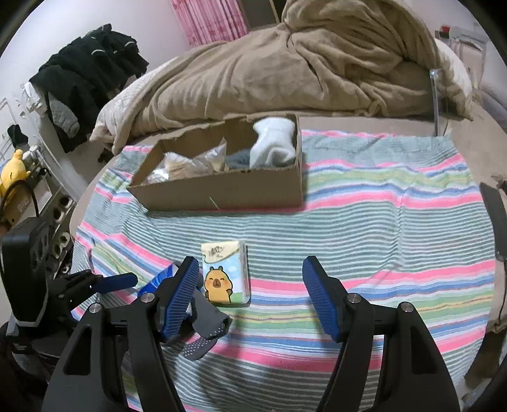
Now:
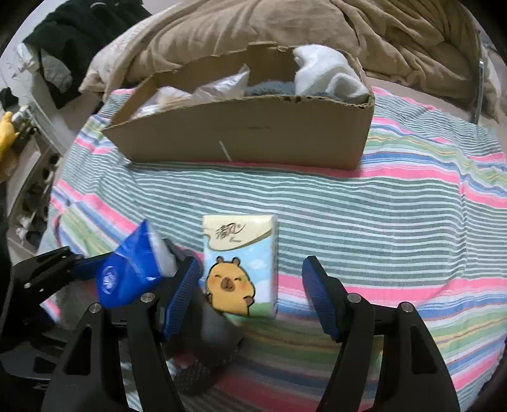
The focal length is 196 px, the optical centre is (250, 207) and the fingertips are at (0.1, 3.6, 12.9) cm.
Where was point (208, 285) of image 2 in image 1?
[205, 285]
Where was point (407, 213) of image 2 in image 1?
[338, 230]
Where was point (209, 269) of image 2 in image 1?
[206, 275]
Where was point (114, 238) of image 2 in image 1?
[139, 264]
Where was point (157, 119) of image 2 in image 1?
[168, 184]
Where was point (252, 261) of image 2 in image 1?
[229, 267]
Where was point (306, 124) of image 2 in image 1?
[258, 184]
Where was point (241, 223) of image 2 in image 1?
[222, 246]
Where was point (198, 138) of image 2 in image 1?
[196, 196]
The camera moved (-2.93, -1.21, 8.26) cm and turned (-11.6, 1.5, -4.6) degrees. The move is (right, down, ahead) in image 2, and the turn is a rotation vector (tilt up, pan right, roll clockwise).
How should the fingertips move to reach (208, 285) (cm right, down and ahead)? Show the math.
Same point in image 1: (205, 285)
Lens distortion: small
With the camera's turn undone = (205, 285) rotated by (11.6, -1.5, 4.6) degrees = (198, 239)
Disparity in y = 239 - 285 = -46 px
Pixels from centre = 239 - 207 = 32 px
Depth = (focal length × move down - pixels from centre × move ahead) / disparity = (196 × (-1.21) - 32 × 8.26) / (-46) = (-237.16 - 264.32) / (-46) = -501.48 / (-46) = 10.9 cm
Right of the camera ≈ -2.6 cm
Down from the camera ≈ 4.6 cm
From the fingertips = (right, down, depth) - fingertips = (-2.6, 4.6, 10.9) - (0.1, 3.6, 12.9) = (-2.7, 1.0, -2.0) cm
Between the fingers? maybe
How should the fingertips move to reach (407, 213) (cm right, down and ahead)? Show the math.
Same point in image 1: (338, 230)
Lens distortion: too large to triangulate
Estimated depth ≈ 11.1 cm
Right of the camera ≈ 11.6 cm
Down from the camera ≈ 0.4 cm
From the fingertips = (right, down, depth) - fingertips = (11.6, 0.4, 11.1) - (0.1, 3.6, 12.9) = (11.5, -3.2, -1.8) cm
Between the fingers? no
